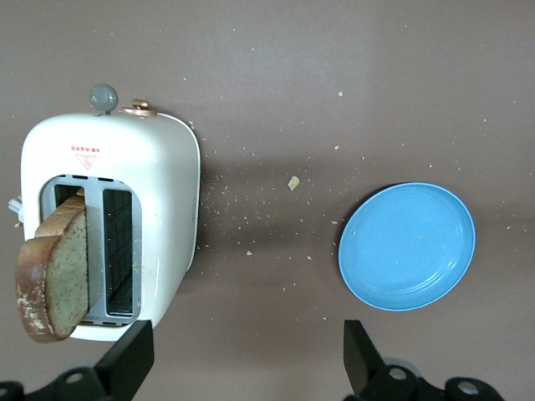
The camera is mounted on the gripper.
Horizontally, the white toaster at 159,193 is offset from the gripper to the left.
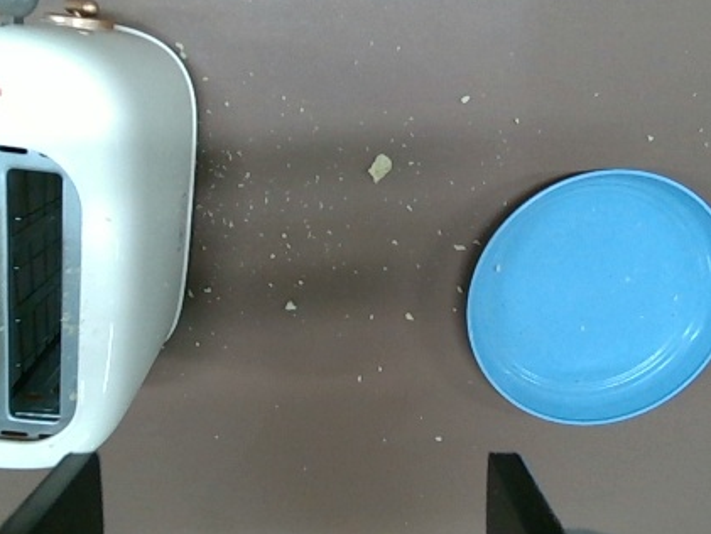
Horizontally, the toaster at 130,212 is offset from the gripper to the left.
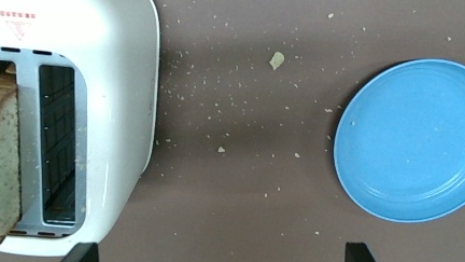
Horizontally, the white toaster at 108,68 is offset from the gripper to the left.
